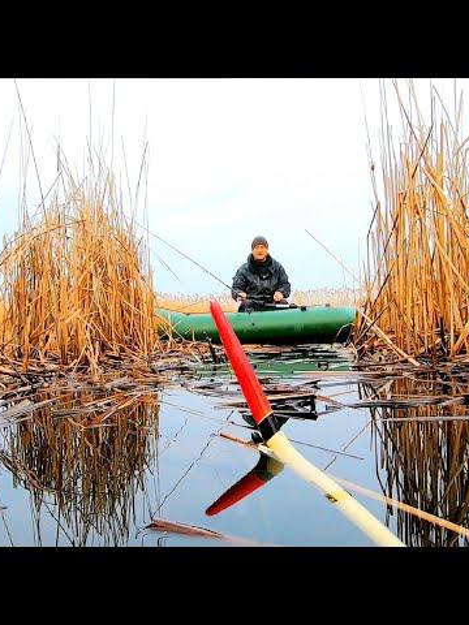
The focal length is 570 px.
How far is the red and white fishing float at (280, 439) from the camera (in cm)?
86.3
